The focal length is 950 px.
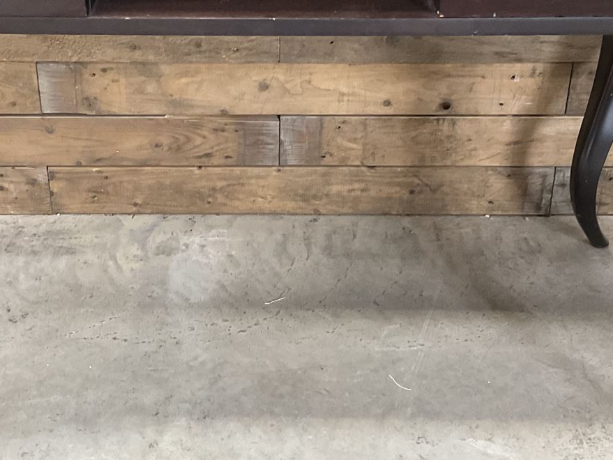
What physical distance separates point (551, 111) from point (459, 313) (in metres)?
0.42

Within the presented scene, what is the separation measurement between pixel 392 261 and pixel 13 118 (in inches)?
28.5

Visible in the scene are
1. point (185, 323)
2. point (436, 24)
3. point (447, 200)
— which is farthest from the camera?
point (447, 200)

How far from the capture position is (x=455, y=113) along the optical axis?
5.54ft

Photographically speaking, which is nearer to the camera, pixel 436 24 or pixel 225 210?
pixel 436 24

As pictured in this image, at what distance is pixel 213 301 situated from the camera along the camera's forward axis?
5.13 feet

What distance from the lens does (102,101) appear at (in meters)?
1.66

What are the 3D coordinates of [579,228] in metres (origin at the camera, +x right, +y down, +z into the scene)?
(0.50, -0.01, 1.78)

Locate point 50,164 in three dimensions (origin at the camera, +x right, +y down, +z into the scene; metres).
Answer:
(-0.47, -0.12, 1.73)

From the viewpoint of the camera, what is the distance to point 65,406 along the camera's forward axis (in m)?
1.34

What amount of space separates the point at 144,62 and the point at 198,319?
46 centimetres

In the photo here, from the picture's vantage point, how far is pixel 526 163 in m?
1.75

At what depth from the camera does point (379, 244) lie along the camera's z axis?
1.71m

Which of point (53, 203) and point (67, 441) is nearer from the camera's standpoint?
point (67, 441)

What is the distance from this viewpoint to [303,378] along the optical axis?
4.61 ft

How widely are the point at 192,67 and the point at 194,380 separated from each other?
0.56 meters

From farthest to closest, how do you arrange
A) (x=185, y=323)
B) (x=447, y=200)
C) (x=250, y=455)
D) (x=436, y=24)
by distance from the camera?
(x=447, y=200)
(x=185, y=323)
(x=250, y=455)
(x=436, y=24)

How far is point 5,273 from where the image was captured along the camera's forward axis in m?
1.61

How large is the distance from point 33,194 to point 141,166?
214mm

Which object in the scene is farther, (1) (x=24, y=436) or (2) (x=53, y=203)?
(2) (x=53, y=203)

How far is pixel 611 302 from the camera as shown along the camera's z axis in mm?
1579

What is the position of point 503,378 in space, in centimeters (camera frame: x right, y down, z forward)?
(29, 21, 142)

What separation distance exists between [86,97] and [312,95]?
40cm
